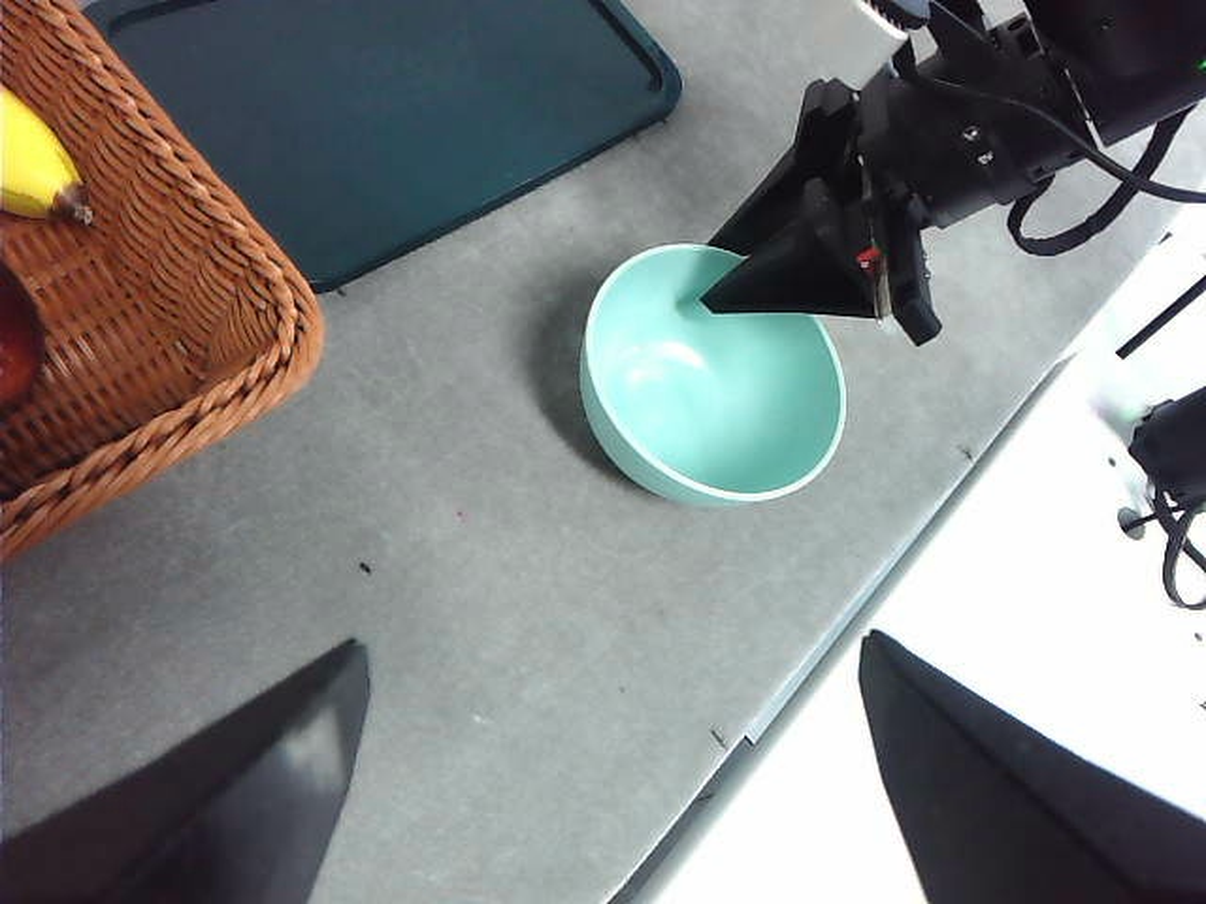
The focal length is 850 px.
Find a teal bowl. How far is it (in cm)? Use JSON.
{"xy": [724, 441], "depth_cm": 40.0}
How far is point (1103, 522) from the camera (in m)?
0.48
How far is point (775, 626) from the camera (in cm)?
38.4
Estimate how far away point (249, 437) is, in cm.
33.3
